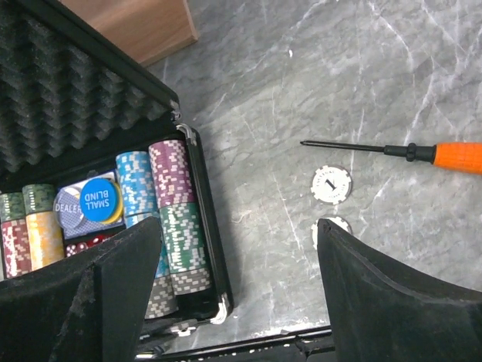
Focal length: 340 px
Q1. Not the length, the width: how wide is the white poker chip at (331,188)? (Unit: inches)
A1. Approx. 1.5 in.

Q2. Of the orange-handled screwdriver and the blue disc at (99,197), which one is farther from the camera?
A2. The blue disc.

Q3. Tell me the distance from the viewpoint to the white poker chip at (331,188). (Unit: inches)
A3. Approx. 13.1 in.

